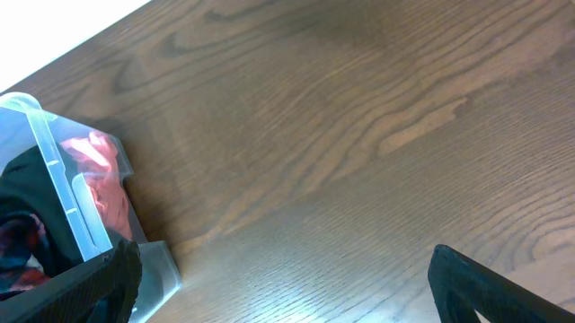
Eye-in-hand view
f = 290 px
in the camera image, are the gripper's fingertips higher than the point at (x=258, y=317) yes
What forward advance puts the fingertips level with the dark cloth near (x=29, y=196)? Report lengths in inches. around 7.7in
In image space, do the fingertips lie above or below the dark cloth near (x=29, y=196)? below
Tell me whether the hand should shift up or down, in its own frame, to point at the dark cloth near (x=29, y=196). down
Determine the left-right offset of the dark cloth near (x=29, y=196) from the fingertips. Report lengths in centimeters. 27.9cm to the left
